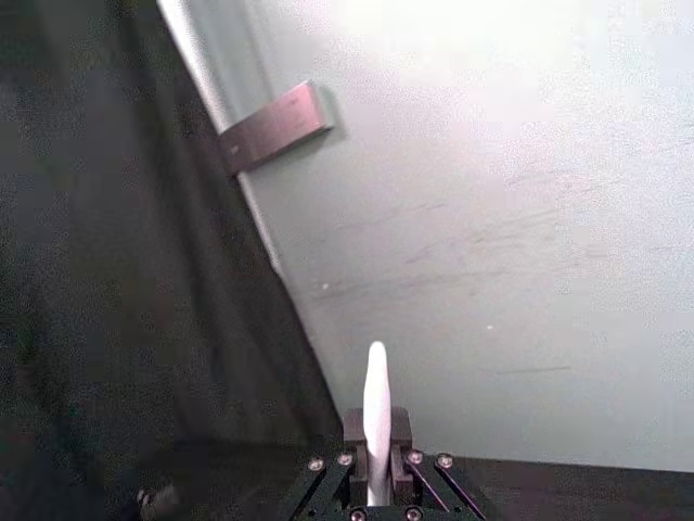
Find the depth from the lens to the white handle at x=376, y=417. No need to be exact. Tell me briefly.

Close to 143 millimeters.

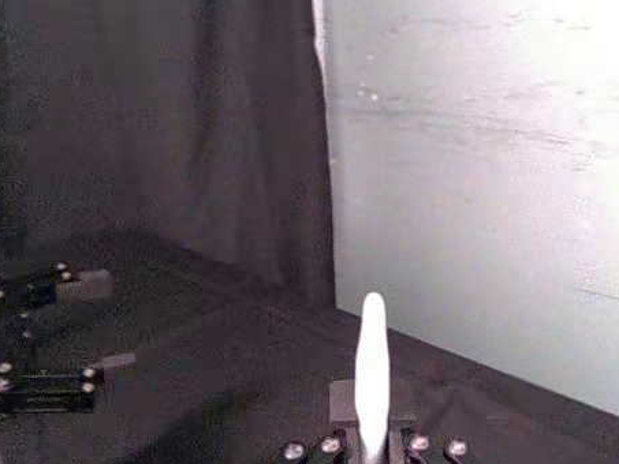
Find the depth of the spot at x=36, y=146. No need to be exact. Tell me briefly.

Close to 739 millimeters.

